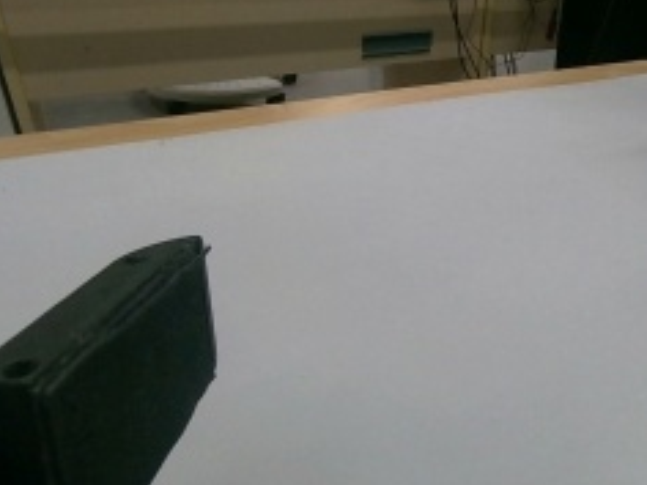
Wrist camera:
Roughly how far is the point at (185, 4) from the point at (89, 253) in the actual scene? 1205 millimetres
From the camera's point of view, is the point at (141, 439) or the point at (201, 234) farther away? the point at (201, 234)
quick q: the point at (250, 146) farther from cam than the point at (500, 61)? no
